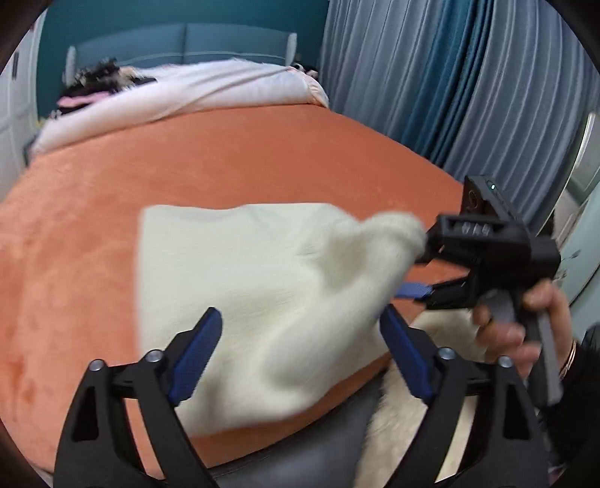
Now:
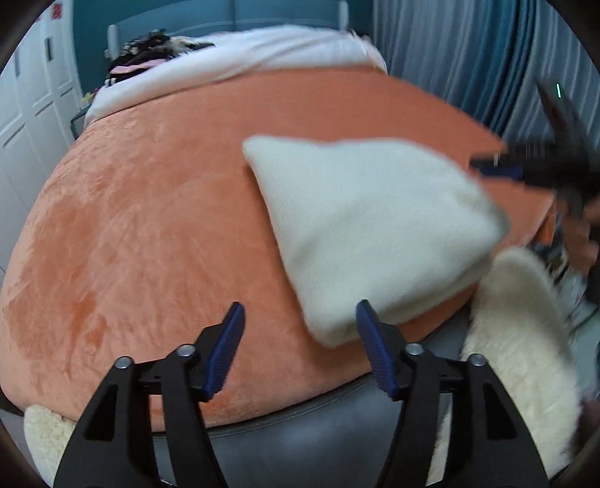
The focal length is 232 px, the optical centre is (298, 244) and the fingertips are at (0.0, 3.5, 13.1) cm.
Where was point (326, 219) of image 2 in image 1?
[181, 311]
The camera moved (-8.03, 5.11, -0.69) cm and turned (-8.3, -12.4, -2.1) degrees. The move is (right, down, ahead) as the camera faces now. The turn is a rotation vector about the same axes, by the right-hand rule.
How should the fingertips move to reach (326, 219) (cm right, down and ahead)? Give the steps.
In image 1: (181, 311)
Lens distortion: too large to triangulate
Estimated depth ≈ 19.9 cm
Right of the camera = (x − centre x) × depth / focal length = (326 − 298) × 19.9 / 232 = 2.4 cm
Down from the camera = (y − centre y) × depth / focal length = (219 − 244) × 19.9 / 232 = -2.1 cm
Offset = (right, down, depth) − fingertips = (2.4, -2.1, 19.9) − (0.0, 3.5, 13.1) = (2.4, -5.6, 6.8) cm
Would the fingertips close on that exact spot? no
